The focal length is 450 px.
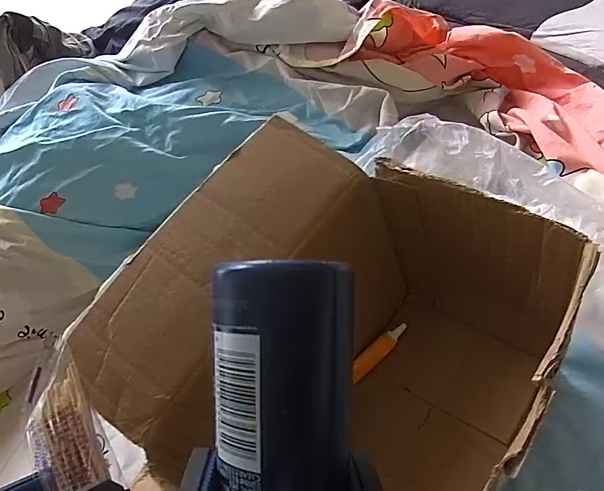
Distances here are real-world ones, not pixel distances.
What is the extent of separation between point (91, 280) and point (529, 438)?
1.764ft

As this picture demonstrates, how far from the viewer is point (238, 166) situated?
0.997 ft

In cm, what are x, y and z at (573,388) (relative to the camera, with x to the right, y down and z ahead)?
(22.2, 10.1, 29.8)

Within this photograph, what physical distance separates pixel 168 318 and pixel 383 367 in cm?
20.0

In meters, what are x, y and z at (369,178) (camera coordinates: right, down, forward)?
(0.047, -0.049, 0.313)

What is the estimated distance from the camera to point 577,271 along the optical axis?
0.777 feet

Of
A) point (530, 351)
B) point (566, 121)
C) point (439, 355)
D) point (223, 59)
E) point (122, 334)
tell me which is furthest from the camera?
point (223, 59)

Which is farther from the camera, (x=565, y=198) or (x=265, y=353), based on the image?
(x=565, y=198)

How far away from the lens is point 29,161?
1.625 feet

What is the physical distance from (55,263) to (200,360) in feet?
1.216

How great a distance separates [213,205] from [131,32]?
0.536m

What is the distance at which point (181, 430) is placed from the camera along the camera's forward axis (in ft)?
0.807

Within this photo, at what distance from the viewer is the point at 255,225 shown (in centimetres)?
28.6

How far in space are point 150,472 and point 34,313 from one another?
40.9 cm

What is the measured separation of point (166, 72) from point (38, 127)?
19.3 cm

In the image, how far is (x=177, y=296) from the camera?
0.263m

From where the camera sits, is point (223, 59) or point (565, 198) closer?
point (565, 198)

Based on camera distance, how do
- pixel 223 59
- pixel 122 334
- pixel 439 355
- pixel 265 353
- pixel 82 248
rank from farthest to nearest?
pixel 223 59
pixel 82 248
pixel 439 355
pixel 122 334
pixel 265 353

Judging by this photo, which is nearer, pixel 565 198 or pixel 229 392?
pixel 229 392

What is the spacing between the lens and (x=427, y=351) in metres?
0.367

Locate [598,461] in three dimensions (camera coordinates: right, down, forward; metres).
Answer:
(0.226, 0.144, 0.248)

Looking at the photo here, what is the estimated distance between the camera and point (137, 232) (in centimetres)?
55.4

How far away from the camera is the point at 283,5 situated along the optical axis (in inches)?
20.36
